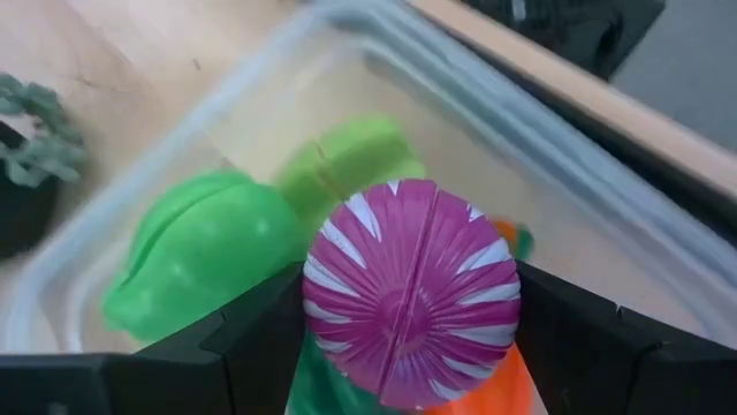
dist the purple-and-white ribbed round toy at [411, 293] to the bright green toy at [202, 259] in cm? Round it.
~6cm
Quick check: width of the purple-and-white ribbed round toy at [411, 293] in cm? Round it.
~5cm
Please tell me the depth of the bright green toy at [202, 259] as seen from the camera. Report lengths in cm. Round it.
~10cm
